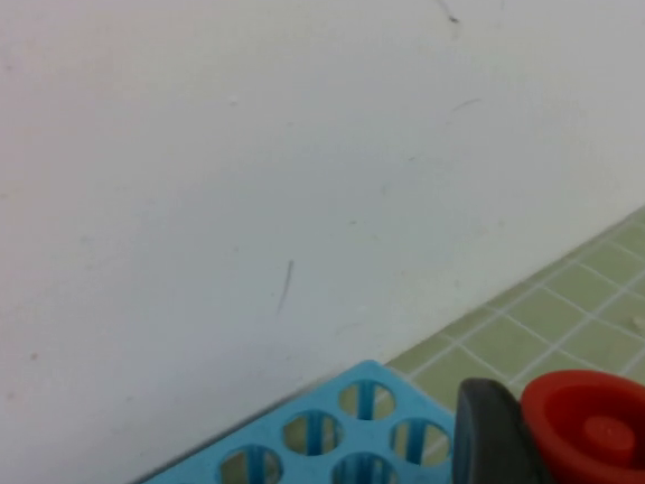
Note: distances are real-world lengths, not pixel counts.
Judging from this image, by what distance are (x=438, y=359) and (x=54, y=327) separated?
0.810ft

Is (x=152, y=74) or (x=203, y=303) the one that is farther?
(x=203, y=303)

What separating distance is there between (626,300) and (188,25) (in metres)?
0.39

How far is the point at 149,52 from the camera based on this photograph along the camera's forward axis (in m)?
0.23

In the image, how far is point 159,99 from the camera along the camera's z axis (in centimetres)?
23.9

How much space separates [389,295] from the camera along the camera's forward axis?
0.39m

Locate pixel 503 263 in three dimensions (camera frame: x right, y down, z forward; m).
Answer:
(0.126, 0.015, 0.474)

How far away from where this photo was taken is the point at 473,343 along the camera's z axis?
0.44 metres

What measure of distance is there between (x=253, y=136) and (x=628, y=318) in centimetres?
33.3

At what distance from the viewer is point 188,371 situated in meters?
0.30

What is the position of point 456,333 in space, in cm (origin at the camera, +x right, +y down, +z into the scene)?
(8.9, 6.1, 45.0)

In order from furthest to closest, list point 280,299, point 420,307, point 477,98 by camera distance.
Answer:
point 420,307, point 477,98, point 280,299

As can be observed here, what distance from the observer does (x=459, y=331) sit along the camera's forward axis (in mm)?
452

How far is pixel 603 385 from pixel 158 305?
0.20 metres

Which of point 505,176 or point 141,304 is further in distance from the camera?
point 505,176

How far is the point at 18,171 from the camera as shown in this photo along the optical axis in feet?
0.71

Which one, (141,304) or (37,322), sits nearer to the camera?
(37,322)

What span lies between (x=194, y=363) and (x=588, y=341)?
11.00 inches

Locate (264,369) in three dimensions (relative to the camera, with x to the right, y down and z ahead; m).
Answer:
(-0.029, 0.064, 0.339)

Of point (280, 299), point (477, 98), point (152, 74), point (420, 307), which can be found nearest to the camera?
point (152, 74)

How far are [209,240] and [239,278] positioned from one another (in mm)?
28

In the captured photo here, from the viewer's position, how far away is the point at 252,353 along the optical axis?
12.88 inches

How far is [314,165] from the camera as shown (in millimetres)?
303
